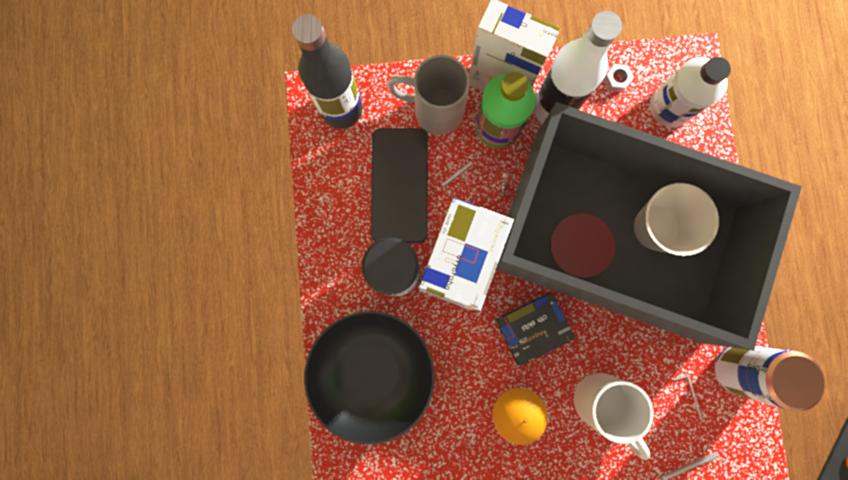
Less than 100 cm between the lens and the can at pixel (391, 267)?
Yes
How far from the box at pixel (509, 45) is the nut at pixel (623, 73) in cm? Number only.
23.6
What's the distance between the point at (554, 83) and the mug at pixel (615, 410) in cm? Number only.
42.6
Between the nut at pixel (623, 73) and the box at pixel (509, 45), what's closest to the camera?
box
Where along the depth axis is the point at (800, 467), counting from the camera in cm? Number only.
160.4
Which one is deeper in the image, the point at (683, 231) or the point at (835, 311)?
point at (835, 311)
How far is the mug at pixel (615, 410) from where the picture was taken in cm? Number only.
74.2
Measure how far the point at (835, 311) and the can at pixel (391, 267) are from each other. Use cm. Number only.
160.7
